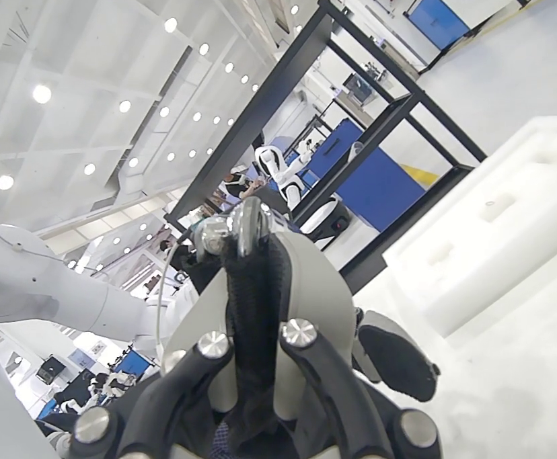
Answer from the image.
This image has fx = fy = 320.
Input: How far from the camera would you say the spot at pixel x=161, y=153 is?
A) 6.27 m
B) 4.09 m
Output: A
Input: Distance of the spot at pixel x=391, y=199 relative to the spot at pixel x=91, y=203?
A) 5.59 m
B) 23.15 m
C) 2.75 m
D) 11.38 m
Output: A
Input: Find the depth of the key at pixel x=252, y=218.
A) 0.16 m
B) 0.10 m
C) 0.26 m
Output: B
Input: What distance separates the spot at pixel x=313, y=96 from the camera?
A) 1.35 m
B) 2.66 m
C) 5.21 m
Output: C
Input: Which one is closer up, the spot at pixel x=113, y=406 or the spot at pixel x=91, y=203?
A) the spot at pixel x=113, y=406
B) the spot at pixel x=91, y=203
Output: A
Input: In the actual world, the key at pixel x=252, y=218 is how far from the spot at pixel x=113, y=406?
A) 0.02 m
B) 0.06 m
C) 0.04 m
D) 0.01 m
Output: B
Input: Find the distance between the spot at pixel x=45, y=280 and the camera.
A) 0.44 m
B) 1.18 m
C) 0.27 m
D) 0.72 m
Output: A
